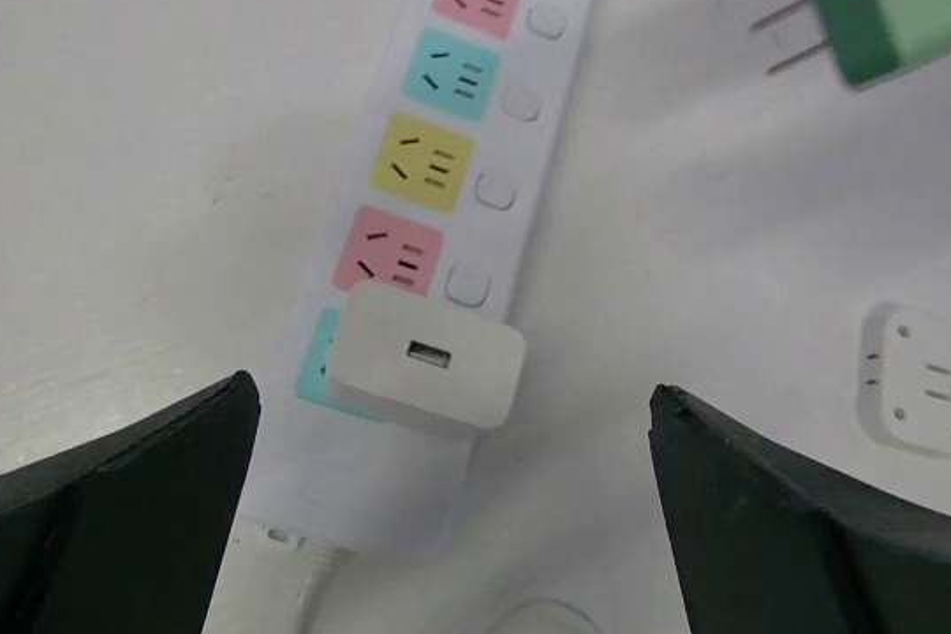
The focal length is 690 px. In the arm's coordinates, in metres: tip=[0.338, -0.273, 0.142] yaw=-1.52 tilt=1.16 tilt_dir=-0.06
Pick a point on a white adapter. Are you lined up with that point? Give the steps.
White adapter: pixel (420, 363)
Going straight down, the gripper lands at: (409, 426)
Gap right in the image ≈ 0.000 m
Gap up in the image ≈ 0.016 m
Image right, in the arm's axes = (cos(yaw), sin(yaw)) = (cos(-1.52), sin(-1.52)) = (0.051, -0.999)
Image up, in the arm's axes = (-sin(yaw), cos(yaw)) = (0.999, 0.051)
Move = gap right × image right + gap up × image up = 0.000 × (0.051, -0.999) + 0.016 × (0.999, 0.051) = (0.016, 0.001) m
Goal = tip + move = (0.338, -0.273) + (0.016, 0.001) = (0.354, -0.272) m
Distance to move = √(0.016² + 0.001²) = 0.016 m
Lined up (within 0.02 m)? 0.016 < 0.02, so yes
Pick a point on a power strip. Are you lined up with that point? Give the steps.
Power strip: pixel (458, 125)
Going straight down, the gripper lands at: (409, 426)
Gap right in the image ≈ 0.020 m
Gap up in the image ≈ 0.123 m
Image right, in the arm's axes = (cos(yaw), sin(yaw)) = (cos(-1.52), sin(-1.52)) = (0.051, -0.999)
Image up, in the arm's axes = (-sin(yaw), cos(yaw)) = (0.999, 0.051)
Move = gap right × image right + gap up × image up = 0.020 × (0.051, -0.999) + 0.123 × (0.999, 0.051) = (0.124, -0.014) m
Goal = tip + move = (0.338, -0.273) + (0.124, -0.014) = (0.462, -0.287) m
Distance to move = √(0.124² + (-0.014)²) = 0.125 m
Lined up (within 0.02 m)? 0.125 ≥ 0.02, so no
